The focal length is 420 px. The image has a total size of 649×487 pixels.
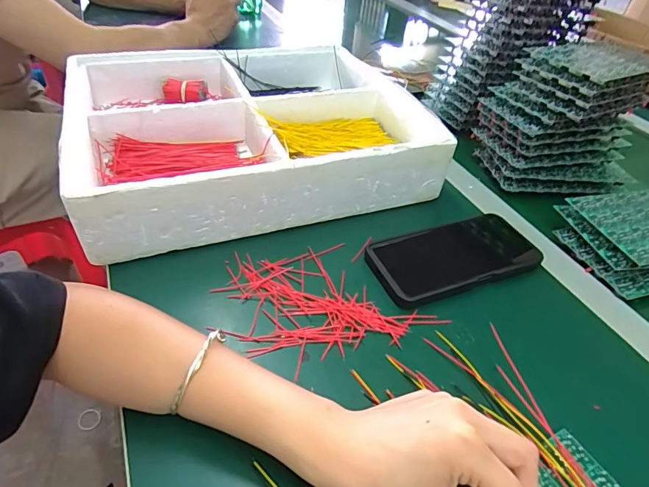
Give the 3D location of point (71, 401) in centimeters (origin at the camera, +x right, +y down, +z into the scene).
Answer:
(-63.3, 39.4, 105.3)

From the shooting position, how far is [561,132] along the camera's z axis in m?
0.507

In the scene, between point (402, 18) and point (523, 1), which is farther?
point (402, 18)

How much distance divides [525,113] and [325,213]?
28.7 cm

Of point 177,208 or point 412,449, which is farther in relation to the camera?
point 177,208

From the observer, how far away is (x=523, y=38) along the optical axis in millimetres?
590

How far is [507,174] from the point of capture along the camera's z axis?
52.6 centimetres

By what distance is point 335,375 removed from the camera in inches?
12.52

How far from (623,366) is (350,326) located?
0.226 m

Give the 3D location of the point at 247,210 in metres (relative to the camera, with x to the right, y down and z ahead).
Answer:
(-0.074, -0.032, 0.403)

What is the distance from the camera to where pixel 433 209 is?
19.61 inches

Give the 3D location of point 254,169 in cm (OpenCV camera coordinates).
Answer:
(-6.3, -6.6, 37.7)

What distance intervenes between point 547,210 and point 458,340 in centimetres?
23.3

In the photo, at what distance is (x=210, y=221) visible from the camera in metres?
0.393

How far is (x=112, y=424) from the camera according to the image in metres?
1.018

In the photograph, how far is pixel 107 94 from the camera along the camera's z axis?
0.576 meters

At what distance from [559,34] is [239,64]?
0.462m

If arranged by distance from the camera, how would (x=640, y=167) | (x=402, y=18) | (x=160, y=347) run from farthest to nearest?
1. (x=402, y=18)
2. (x=640, y=167)
3. (x=160, y=347)

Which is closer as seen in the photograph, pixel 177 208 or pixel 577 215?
pixel 177 208

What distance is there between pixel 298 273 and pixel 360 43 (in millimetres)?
1292

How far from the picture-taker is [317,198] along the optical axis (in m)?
0.425

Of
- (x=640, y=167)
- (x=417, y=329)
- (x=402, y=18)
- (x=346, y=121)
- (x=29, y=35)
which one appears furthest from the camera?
(x=402, y=18)

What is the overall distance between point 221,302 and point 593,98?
17.48 inches
